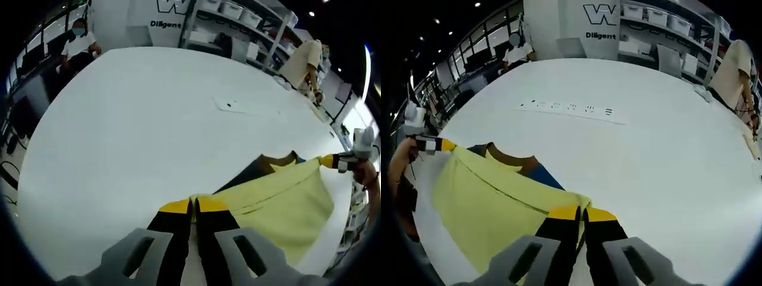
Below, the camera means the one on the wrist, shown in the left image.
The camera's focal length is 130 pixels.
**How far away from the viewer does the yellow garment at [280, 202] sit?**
The yellow garment at [280, 202] sits about 0.130 metres away.

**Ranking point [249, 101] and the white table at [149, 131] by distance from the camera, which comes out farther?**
Point [249, 101], by depth.

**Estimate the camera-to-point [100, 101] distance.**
About 0.198 metres from the camera.

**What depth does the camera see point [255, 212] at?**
0.120 metres or so.

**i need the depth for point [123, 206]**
Roughly 0.111 metres.

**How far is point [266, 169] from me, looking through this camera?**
It's 0.180 metres away.

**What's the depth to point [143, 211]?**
That's 0.115 metres.

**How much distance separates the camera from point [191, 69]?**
I'd estimate 0.382 metres.

